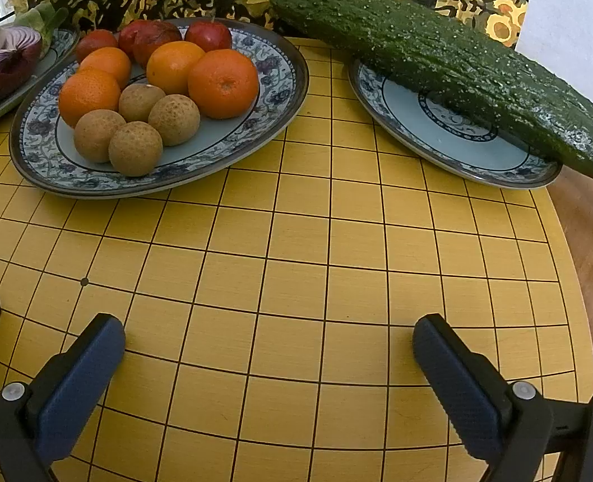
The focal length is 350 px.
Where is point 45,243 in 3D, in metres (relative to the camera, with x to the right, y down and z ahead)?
(-0.113, 0.003, 0.125)

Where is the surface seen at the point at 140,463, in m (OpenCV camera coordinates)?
(-0.048, 0.073, 0.086)

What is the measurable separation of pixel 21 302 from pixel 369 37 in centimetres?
21.6

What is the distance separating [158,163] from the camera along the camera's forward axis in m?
0.143

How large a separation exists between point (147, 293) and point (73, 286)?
0.110ft

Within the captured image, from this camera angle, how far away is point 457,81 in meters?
0.152

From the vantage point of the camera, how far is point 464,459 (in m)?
0.093

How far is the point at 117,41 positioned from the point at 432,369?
24.4cm

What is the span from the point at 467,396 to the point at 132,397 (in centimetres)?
10.1

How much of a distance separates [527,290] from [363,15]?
164 mm

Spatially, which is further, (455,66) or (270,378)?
(455,66)

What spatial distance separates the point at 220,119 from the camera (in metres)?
0.161

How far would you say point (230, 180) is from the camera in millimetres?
151

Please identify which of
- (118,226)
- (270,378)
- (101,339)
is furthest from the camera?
(118,226)

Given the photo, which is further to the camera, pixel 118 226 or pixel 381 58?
pixel 381 58

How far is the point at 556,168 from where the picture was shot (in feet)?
0.499

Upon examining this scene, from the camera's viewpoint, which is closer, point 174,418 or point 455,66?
point 174,418

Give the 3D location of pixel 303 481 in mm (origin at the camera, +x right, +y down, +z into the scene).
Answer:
(4, 76, 89)

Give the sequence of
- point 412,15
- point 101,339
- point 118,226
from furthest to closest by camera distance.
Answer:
point 412,15 → point 118,226 → point 101,339

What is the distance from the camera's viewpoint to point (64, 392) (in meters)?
0.062

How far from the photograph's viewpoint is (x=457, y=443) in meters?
0.097

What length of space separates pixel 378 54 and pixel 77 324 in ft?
0.647

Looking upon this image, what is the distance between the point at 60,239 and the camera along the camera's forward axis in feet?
0.417
